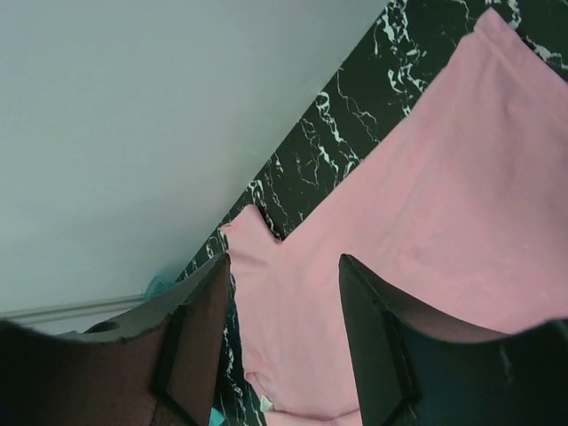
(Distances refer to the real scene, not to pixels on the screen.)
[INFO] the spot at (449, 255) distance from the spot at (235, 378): 53.7 centimeters
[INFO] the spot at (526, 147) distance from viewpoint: 30.0 centimeters
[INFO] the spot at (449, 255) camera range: 35.3 centimeters
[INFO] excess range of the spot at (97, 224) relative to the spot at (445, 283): 24.8 centimeters
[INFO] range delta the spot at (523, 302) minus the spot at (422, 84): -7.8 centimeters
